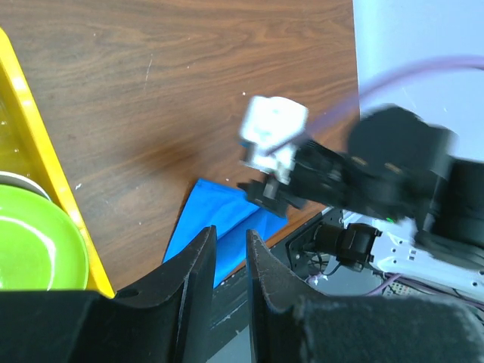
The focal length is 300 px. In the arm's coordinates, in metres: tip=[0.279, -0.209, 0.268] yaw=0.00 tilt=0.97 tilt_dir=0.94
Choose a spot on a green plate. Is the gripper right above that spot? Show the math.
Green plate: pixel (42, 247)
Spot straight below the gripper: (93, 185)
Error right in the image ~ -0.059 m
Error up in the image ~ -0.044 m
Image right, in the arm's axes = (cos(yaw), sin(yaw)) = (cos(0.00), sin(0.00)) = (1.000, 0.000)
Image up, in the arm's axes = (-sin(yaw), cos(yaw)) = (0.000, 1.000)
Move = error right * image right + error up * image up = -0.059 * (1.000, 0.000) + (-0.044) * (0.000, 1.000) = (-0.059, -0.044) m
Target = tip + move = (0.279, -0.209) + (-0.059, -0.044) = (0.220, -0.253) m
Length of the move = sqrt((-0.059)**2 + (-0.044)**2) = 0.074 m
Lined up (within 0.02 m)? 0.074 >= 0.02, so no
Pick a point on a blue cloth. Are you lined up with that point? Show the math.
Blue cloth: pixel (219, 206)
Spot straight below the gripper: (93, 185)
Error right in the image ~ 0.184 m
Error up in the image ~ -0.046 m
Image right, in the arm's axes = (cos(yaw), sin(yaw)) = (cos(0.00), sin(0.00)) = (1.000, 0.000)
Image up, in the arm's axes = (-sin(yaw), cos(yaw)) = (0.000, 1.000)
Move = error right * image right + error up * image up = 0.184 * (1.000, 0.000) + (-0.046) * (0.000, 1.000) = (0.184, -0.046) m
Target = tip + move = (0.279, -0.209) + (0.184, -0.046) = (0.463, -0.255) m
Length of the move = sqrt(0.184**2 + (-0.046)**2) = 0.190 m
Lined up (within 0.02 m)? 0.190 >= 0.02, so no
